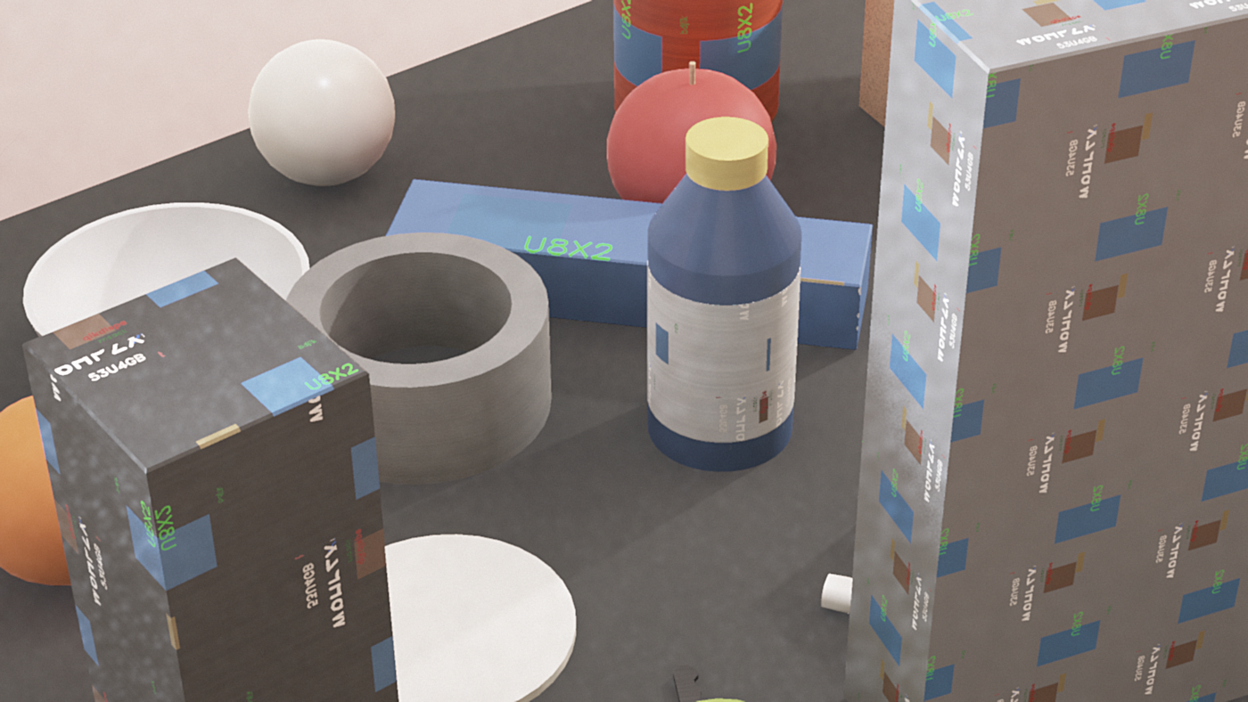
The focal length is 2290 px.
In this image, the depth of the ball @ (321, 112) is roughly 101.9 centimeters.
The spot at (242, 689) lies at a distance from the bottle @ (723, 306) of about 26.9 centimeters.
The estimated depth of the bottle @ (723, 306) from the camera is 84.9 centimeters.
The spot at (242, 689) is at a depth of 65.3 centimeters.
The spot at (419, 138) and the coaster @ (475, 620) differ in depth, and the closer of them is the coaster @ (475, 620).
